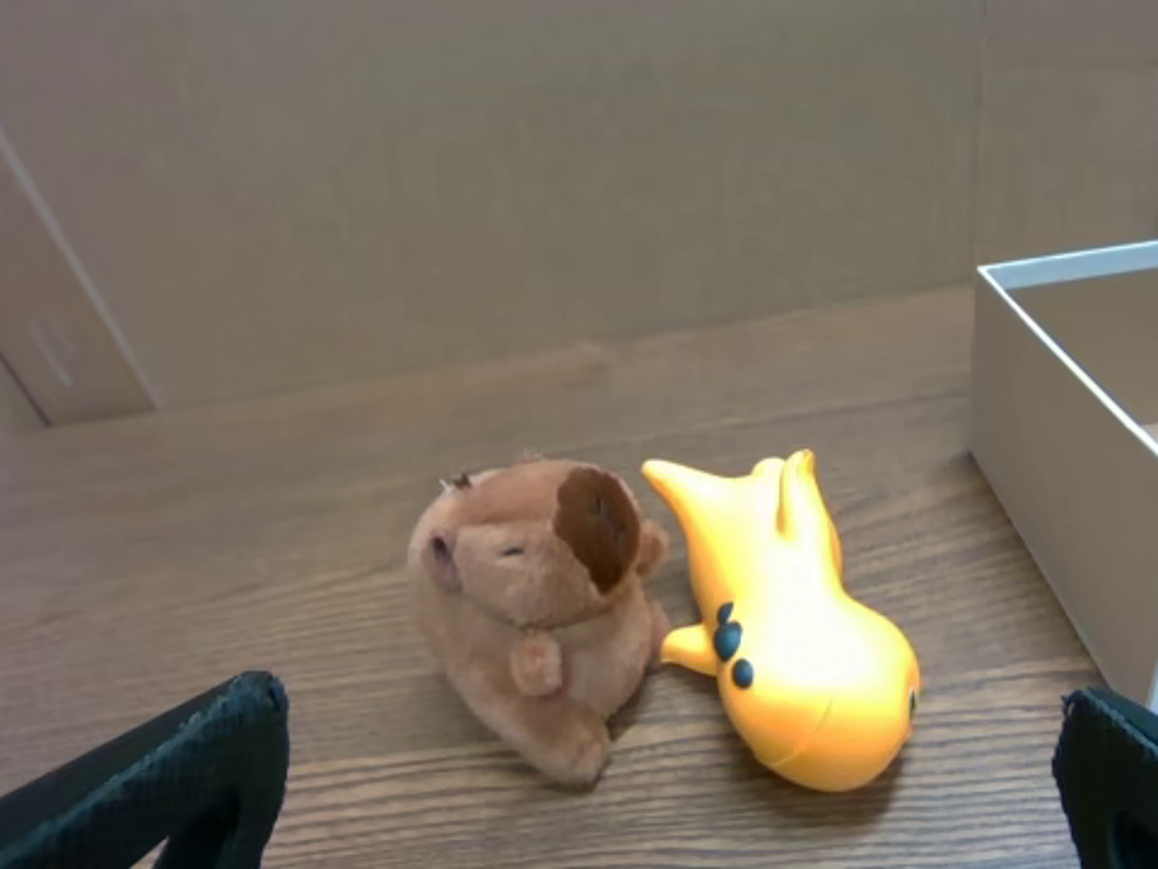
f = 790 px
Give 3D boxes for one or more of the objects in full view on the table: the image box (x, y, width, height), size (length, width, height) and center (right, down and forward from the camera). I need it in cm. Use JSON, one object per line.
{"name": "yellow dolphin toy", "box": [642, 451, 280, 341], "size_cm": [13.3, 7.0, 6.5], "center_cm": [6.8, 6.9, 28.0]}

